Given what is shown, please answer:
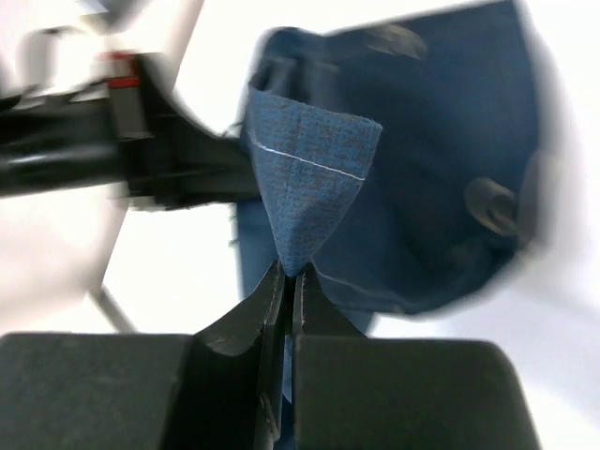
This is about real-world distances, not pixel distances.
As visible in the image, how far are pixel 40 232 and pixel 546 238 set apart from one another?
0.764m

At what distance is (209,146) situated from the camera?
256 millimetres

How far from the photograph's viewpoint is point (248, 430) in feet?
0.205

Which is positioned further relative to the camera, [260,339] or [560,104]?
[560,104]

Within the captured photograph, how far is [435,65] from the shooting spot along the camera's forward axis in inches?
12.48

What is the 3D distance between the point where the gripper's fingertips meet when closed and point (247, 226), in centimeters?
13.8

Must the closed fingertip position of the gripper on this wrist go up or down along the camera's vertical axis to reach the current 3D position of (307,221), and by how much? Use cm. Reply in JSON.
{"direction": "up", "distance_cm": 1.9}

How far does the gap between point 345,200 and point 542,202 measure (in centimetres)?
30.0

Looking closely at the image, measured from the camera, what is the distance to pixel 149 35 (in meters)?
0.636

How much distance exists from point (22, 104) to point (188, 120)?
10.1 centimetres

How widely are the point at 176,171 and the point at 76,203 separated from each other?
540 mm

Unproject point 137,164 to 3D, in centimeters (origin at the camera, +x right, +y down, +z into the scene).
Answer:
(-11.0, -3.7, 23.6)

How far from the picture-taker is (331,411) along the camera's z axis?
0.097 feet

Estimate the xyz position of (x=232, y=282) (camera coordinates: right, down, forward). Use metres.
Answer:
(-0.114, 0.090, 0.548)

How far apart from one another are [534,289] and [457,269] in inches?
4.11

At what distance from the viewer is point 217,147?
0.257 metres

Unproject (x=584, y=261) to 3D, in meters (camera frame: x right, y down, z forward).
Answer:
(0.243, 0.034, 0.320)

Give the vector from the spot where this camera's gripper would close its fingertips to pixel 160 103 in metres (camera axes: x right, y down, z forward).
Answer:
(-0.090, -0.096, 0.088)

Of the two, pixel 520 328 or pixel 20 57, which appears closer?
pixel 520 328

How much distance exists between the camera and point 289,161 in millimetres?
118

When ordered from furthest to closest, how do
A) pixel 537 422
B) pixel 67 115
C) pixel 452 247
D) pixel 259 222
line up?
pixel 537 422 > pixel 452 247 > pixel 259 222 > pixel 67 115

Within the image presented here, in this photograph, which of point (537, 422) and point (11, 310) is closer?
point (537, 422)

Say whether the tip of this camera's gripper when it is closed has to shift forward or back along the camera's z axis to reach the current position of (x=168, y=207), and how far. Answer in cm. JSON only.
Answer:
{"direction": "forward", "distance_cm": 10.1}

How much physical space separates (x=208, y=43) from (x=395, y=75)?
0.444 meters

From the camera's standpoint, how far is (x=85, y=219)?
27.51 inches

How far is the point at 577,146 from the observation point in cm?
33.1

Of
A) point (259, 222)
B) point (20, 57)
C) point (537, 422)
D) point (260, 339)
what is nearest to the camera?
point (260, 339)
